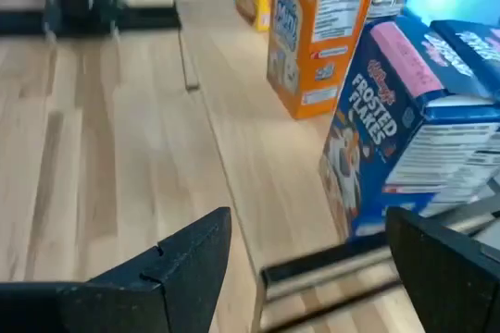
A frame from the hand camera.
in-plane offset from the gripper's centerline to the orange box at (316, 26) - 12 millimeters right / 74 millimeters up
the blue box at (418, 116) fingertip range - 57 millimeters
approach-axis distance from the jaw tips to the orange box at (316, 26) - 138 millimeters
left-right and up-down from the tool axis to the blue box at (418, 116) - 42 millimeters right / 33 millimeters up
